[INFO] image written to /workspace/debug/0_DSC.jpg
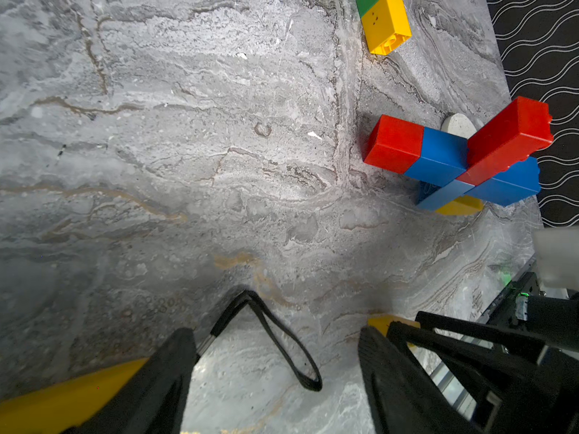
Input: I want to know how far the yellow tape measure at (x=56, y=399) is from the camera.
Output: 0.092 m.
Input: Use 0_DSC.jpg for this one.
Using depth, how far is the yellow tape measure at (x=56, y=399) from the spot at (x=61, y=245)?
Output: 0.059 m.
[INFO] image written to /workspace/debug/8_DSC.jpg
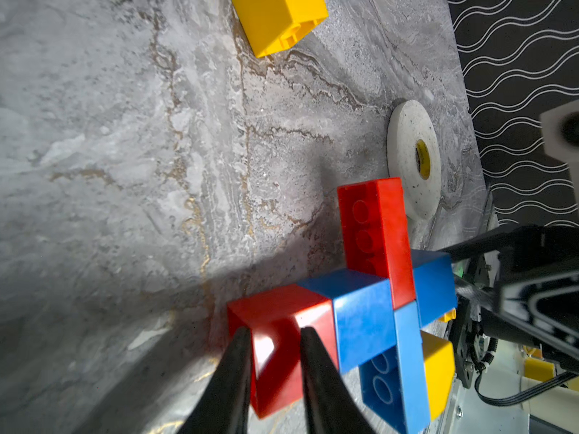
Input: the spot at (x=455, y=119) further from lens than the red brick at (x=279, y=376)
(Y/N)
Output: Y.
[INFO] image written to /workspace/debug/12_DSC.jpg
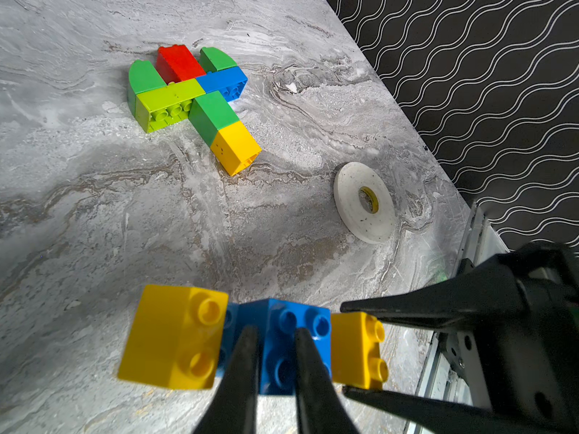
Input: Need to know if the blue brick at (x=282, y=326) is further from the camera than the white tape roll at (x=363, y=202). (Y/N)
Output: N.
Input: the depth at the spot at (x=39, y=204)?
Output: 0.170 m.
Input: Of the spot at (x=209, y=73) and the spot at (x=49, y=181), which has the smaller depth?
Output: The spot at (x=49, y=181).
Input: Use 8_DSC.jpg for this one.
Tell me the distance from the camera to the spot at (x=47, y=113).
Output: 0.074 m.
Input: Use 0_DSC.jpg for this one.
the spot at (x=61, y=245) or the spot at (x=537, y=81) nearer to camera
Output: The spot at (x=61, y=245).
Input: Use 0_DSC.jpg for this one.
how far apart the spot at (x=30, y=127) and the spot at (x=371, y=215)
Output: 0.242 m.
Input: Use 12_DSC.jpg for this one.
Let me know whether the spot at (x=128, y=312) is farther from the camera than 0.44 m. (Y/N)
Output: N.
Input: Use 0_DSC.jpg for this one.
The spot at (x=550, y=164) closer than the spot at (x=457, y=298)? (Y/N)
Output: N.
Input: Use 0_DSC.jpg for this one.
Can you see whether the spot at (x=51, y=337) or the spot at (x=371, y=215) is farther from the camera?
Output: The spot at (x=371, y=215).
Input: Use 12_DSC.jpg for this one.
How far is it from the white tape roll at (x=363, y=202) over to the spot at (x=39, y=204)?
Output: 0.360 m.
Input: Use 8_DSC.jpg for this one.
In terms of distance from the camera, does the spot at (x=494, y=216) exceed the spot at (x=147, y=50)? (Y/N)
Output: Y.
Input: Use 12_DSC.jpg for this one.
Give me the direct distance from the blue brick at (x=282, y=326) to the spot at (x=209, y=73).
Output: 0.262 m.
